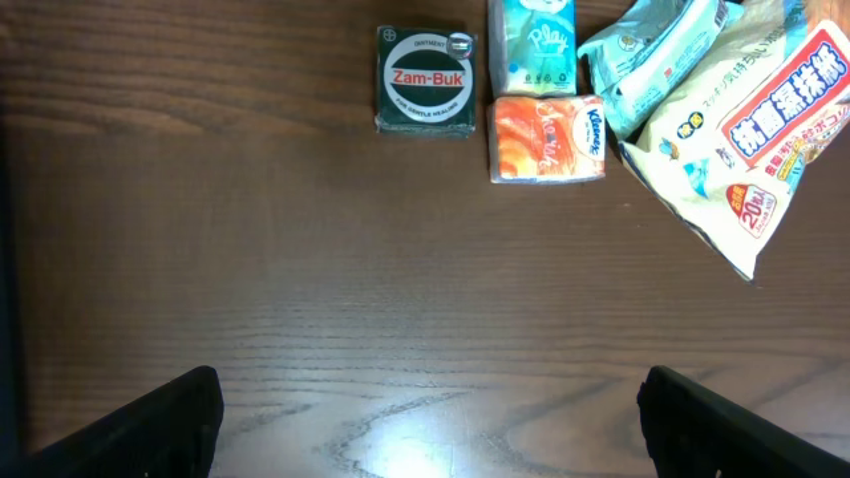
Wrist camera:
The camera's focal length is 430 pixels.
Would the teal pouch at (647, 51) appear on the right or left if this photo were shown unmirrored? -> Right.
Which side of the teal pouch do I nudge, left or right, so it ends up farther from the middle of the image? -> Left.
